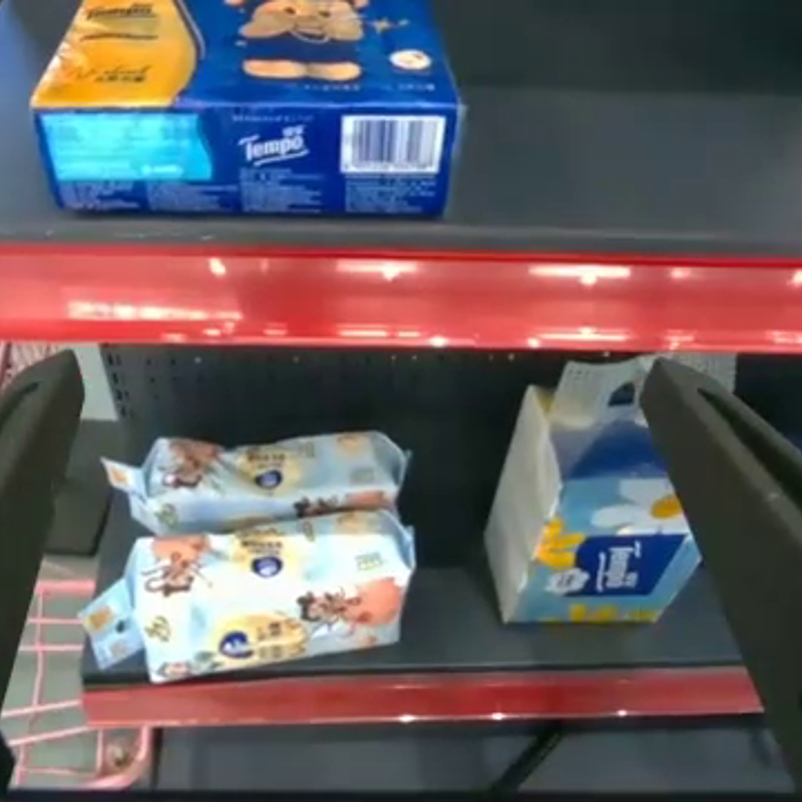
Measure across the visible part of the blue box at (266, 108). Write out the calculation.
Actual span ≈ 15.5 cm
Opposite edges: (34, 108), (460, 108)
Span in pixels = 460 - 34 = 426 px
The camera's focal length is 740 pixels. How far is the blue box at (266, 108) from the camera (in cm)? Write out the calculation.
Depth = focal length * actual span / span in pixels = 740 * 15.5 / 426 = 26.9 cm
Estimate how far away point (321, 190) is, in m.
0.29
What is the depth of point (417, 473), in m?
0.74
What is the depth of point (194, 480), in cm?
60.4
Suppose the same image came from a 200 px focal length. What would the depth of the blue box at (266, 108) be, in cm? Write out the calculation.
Depth = focal length * actual span / span in pixels = 200 * 15.5 / 426 = 7.3 cm
